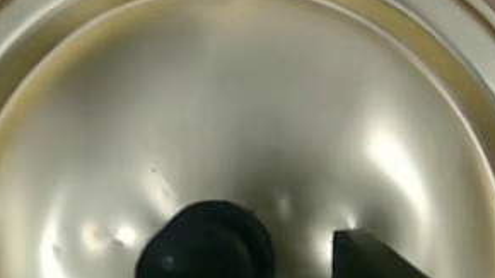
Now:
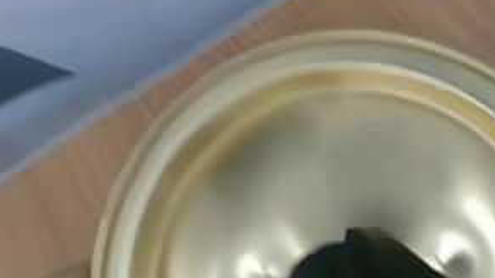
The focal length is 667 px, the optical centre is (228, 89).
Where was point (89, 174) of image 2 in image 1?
out of view
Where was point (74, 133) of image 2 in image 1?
out of view
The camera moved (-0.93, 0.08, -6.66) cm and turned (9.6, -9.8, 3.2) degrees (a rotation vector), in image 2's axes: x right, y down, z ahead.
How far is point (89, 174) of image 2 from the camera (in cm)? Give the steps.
In image 1: out of view, so can't triangulate
Estimated depth ≈ 33.7 cm
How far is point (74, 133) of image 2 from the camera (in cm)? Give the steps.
In image 1: out of view, so can't triangulate
Estimated depth ≈ 34.5 cm
